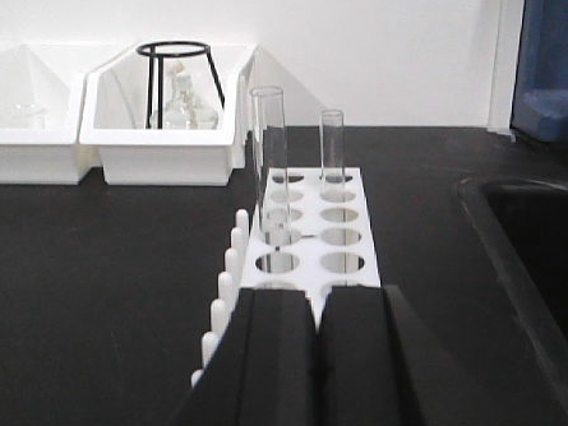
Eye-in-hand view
Prompt: How far back from the lens is the rack at (312, 213) in inches? Answer in a sentence.
Response: In camera coordinates, the rack at (312, 213) has a depth of 14.9 inches.

Prompt: Check which of pixel (215, 420) and the test tube at (267, 152) is farther from the camera. Answer in a sentence.
Response: Looking at pixel (215, 420) and the test tube at (267, 152), the one further back is the test tube at (267, 152).

Prompt: Is pixel (318, 217) at a shallower depth than pixel (388, 152)? Write 1 for yes and 0 for no.
Response: 1

Prompt: Estimate the true distance between the test tube at (267, 152) and the rack at (312, 213). I need it in inches. Answer in a sentence.
Response: The straight-line distance between the test tube at (267, 152) and the rack at (312, 213) is 2.2 inches.

Prompt: How far is the pegs at (222, 287) from me, looking through this camera in inches? Answer in a sentence.
Response: The pegs at (222, 287) is at a depth of 15.2 inches.

